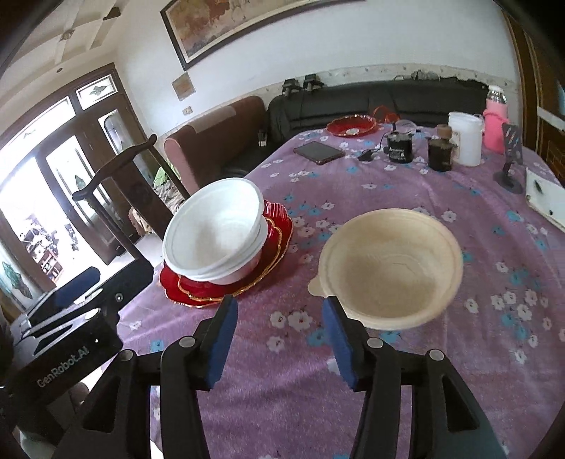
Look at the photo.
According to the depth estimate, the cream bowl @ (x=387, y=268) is 229mm from the camera.
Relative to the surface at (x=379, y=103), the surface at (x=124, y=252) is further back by 1263mm.
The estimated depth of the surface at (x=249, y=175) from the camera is 547mm.
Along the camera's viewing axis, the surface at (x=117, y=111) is 2041mm out.
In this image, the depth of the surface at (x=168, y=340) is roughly 243mm.
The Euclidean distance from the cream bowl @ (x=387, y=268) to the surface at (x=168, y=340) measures 292mm.
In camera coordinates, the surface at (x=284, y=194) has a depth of 419mm.
